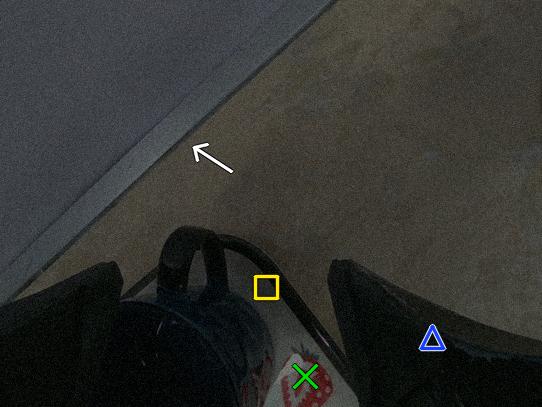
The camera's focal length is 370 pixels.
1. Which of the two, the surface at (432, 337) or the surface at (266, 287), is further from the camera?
surface at (266, 287)
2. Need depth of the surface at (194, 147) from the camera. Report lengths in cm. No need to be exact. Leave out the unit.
24
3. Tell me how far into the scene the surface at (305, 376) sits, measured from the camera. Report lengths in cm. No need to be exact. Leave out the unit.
21
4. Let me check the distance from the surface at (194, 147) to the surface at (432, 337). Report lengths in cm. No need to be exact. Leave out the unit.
20
